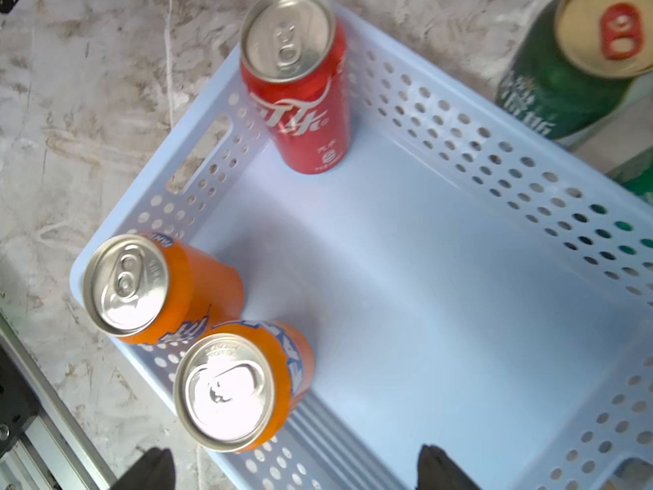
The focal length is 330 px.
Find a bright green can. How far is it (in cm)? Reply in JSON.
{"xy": [603, 41], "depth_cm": 15.5}
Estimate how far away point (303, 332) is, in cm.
27.8
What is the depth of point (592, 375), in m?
0.233
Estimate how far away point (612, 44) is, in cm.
15.4
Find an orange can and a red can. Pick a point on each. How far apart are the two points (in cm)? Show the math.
Orange can: at (159, 292), depth ≈ 18.4 cm
Red can: at (290, 37), depth ≈ 18.4 cm
Offset across the image ≈ 15.0 cm
Depth offset = 18.4 − 18.4 = 0.0 cm
Total distance = √(offset across the image² + depth offset²) = √(15.0² + 0.0²) = 15.0 cm
